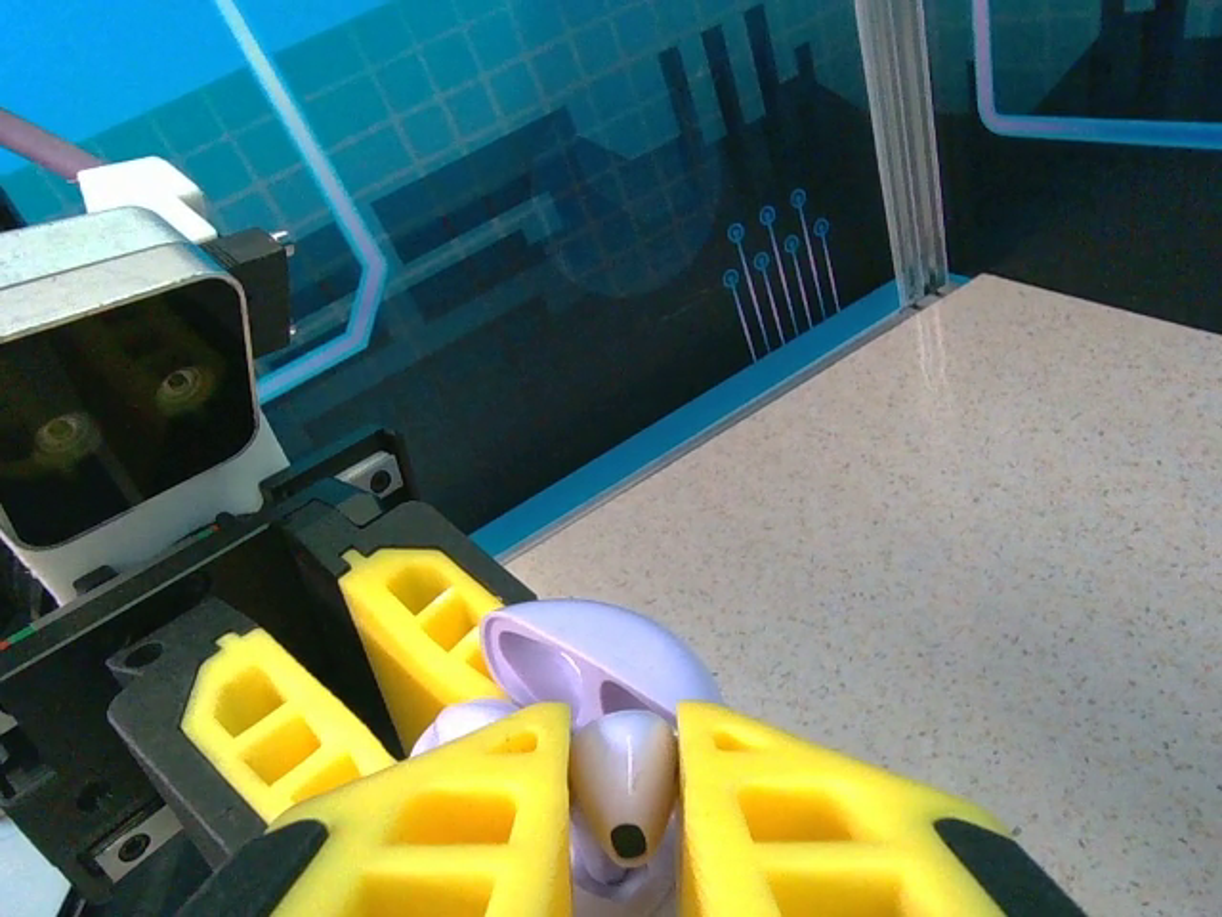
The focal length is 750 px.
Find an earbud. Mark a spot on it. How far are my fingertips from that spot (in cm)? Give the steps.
Where the fingertips would meet: pixel (624, 743), depth ≈ 9.3 cm
Earbud: pixel (625, 753), depth ≈ 8.2 cm
Ahead = object depth - fingertip depth = 8.2 - 9.3 = -1.1 cm
Right of the fingertips ≈ 0.0 cm
Down from the fingertips ≈ -0.3 cm
Straight-line distance = sqrt(ahead^2 + right^2 + down^2) = sqrt((-1.1)^2 + 0.0^2 + (-0.3)^2) = 1.1 cm
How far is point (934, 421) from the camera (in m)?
0.602
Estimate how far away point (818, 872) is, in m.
0.057
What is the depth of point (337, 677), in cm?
17.3
